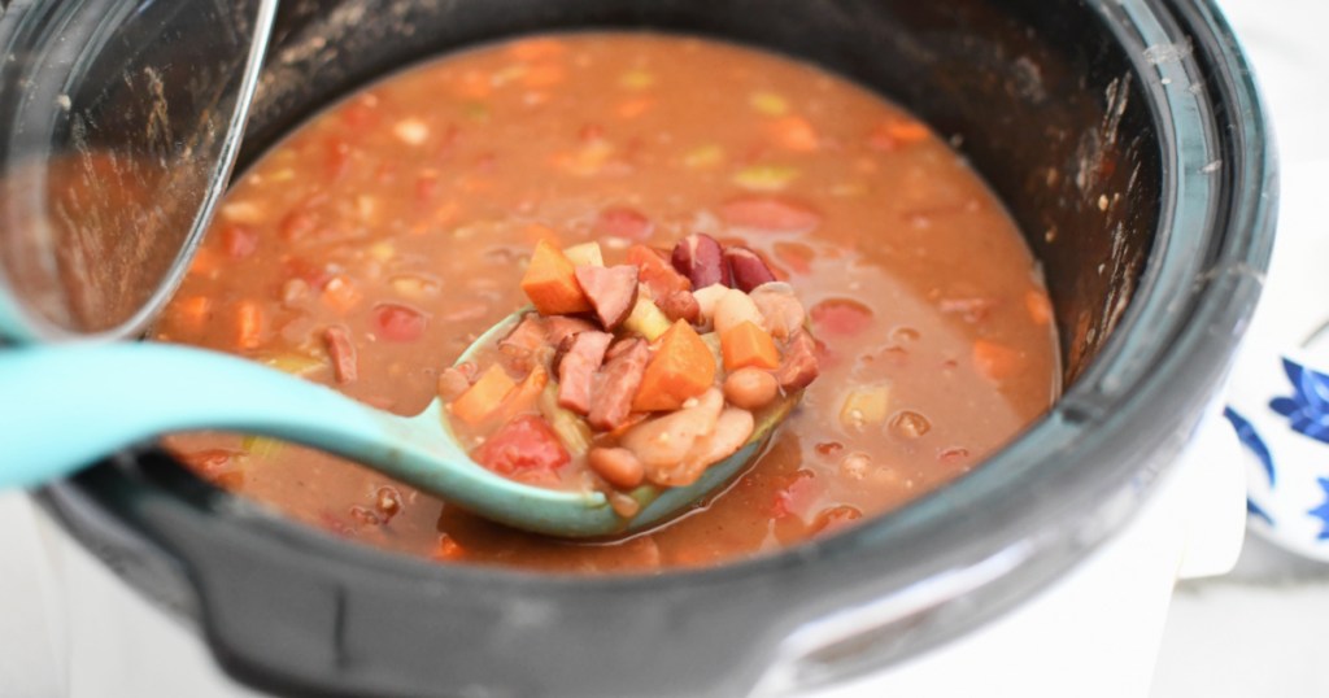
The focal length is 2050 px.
How far should the jaws open to grab the white bean located at (672, 433)? I need it in centimetres.
-> 1.1 cm
How far should the jaws open to grab the carrot chunk located at (675, 371)?
(1) 10.6 cm (2) 1.4 cm (3) 2.7 cm (4) 5.4 cm
-> 2
Work out how long the white bean located at (672, 433) is.
(1) 1.3 cm (2) 2.3 cm
-> 2
What's the physical length of the diced tomato located at (522, 448)?
(1) 2.1 cm (2) 3.4 cm
-> 1
